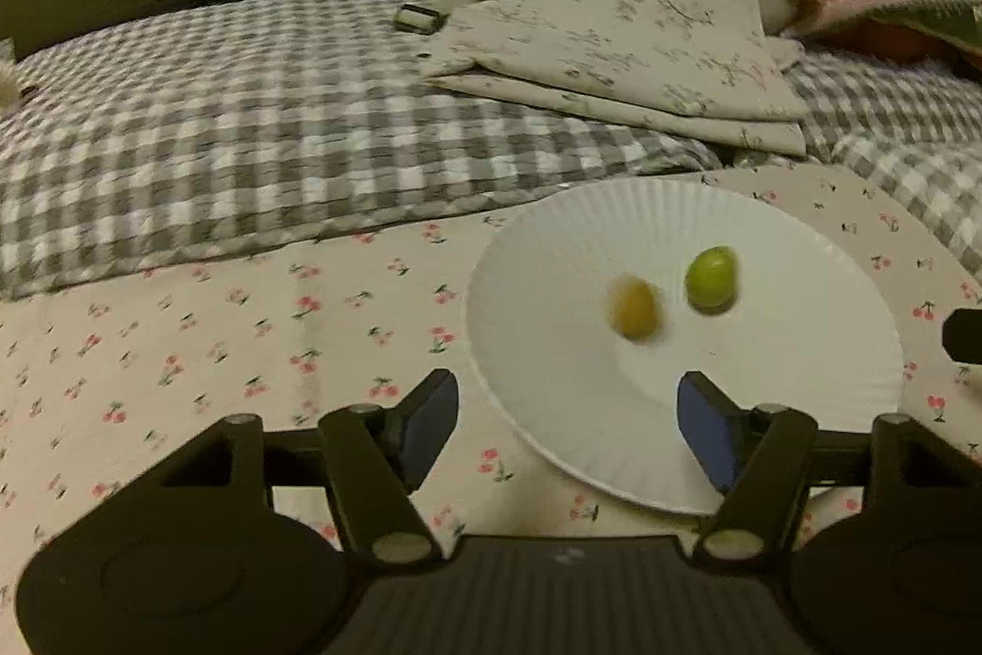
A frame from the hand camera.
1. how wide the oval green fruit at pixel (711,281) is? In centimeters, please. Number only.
2.8
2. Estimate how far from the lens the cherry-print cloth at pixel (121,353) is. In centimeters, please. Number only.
24.2
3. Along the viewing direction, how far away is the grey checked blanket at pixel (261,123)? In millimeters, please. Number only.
338
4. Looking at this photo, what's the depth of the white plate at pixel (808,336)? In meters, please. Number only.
0.276
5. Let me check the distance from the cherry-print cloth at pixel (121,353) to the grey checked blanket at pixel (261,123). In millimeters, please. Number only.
179
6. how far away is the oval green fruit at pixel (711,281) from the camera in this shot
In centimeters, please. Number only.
29.2
